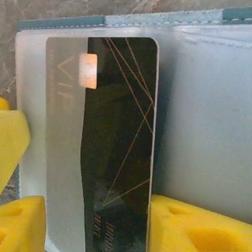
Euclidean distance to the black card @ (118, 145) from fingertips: 2 centimeters
